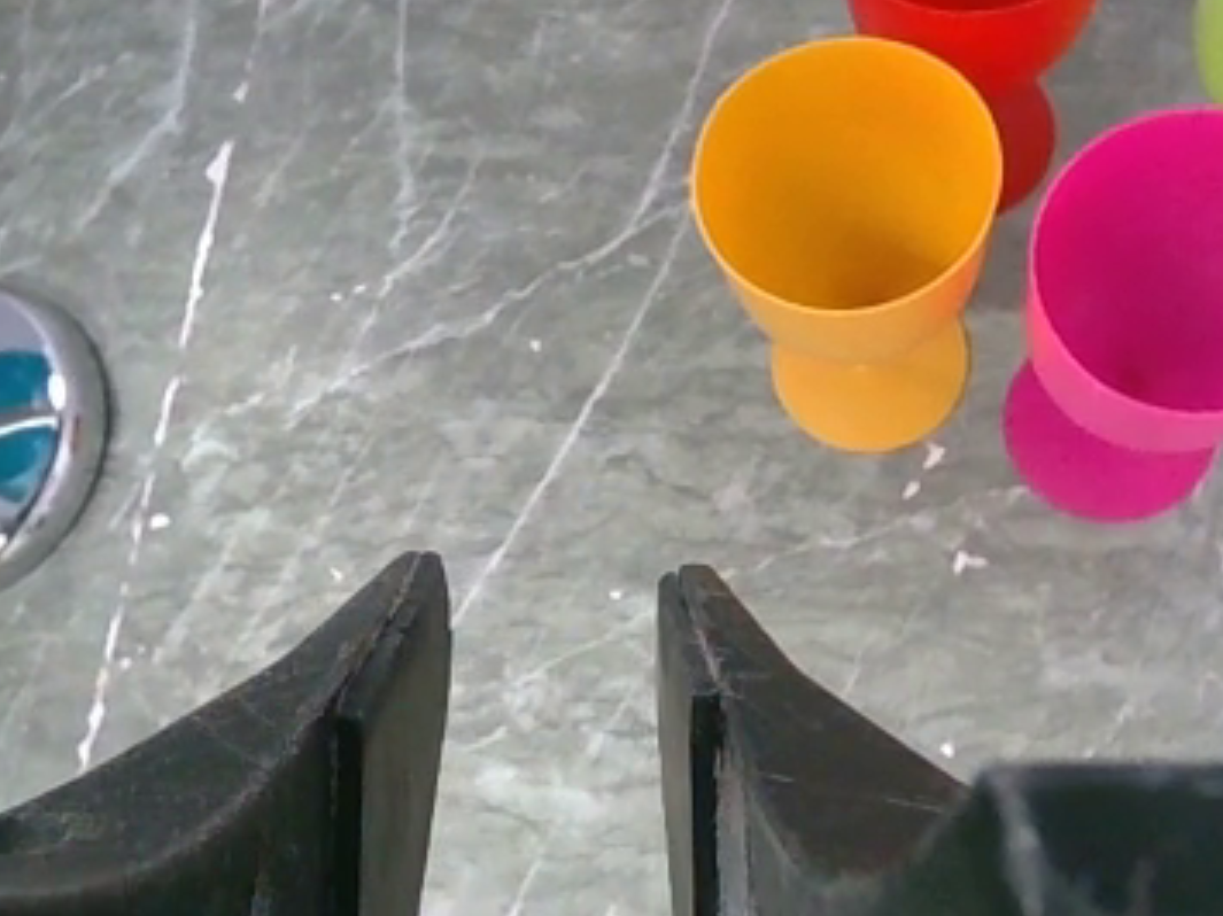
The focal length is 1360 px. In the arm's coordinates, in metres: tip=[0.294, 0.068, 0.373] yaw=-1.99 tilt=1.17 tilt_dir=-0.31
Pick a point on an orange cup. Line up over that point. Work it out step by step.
Orange cup: at (849, 153)
Spot straight below the gripper: (837, 731)
Error right in the picture ≈ 0.019 m
Error up in the picture ≈ 0.168 m
Picture right, in the arm's axes = (cos(yaw), sin(yaw)) = (cos(-1.99), sin(-1.99)) = (-0.407, -0.913)
Picture up, in the arm's axes = (-sin(yaw), cos(yaw)) = (0.913, -0.407)
Move = error right · picture right + error up · picture up = 0.019 · (-0.407, -0.913) + 0.168 · (0.913, -0.407) = (0.146, -0.086) m
Target = tip + move = (0.294, 0.068) + (0.146, -0.086) = (0.440, -0.018) m
Length of the move = √(0.146² + (-0.086)²) = 0.169 m
Lined up already (within 0.02 m)? 0.169 ≥ 0.02, so no
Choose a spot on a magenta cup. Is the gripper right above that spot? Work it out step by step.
Magenta cup: at (1204, 246)
Spot straight below the gripper: (837, 731)
Error right in the picture ≈ 0.120 m
Error up in the picture ≈ 0.132 m
Picture right, in the arm's axes = (cos(yaw), sin(yaw)) = (cos(-1.99), sin(-1.99)) = (-0.407, -0.913)
Picture up, in the arm's axes = (-sin(yaw), cos(yaw)) = (0.913, -0.407)
Move = error right · picture right + error up · picture up = 0.120 · (-0.407, -0.913) + 0.132 · (0.913, -0.407) = (0.072, -0.163) m
Target = tip + move = (0.294, 0.068) + (0.072, -0.163) = (0.366, -0.095) m
Length of the move = √(0.072² + (-0.163)²) = 0.178 m
Lined up (within 0.02 m)? 0.178 ≥ 0.02, so no
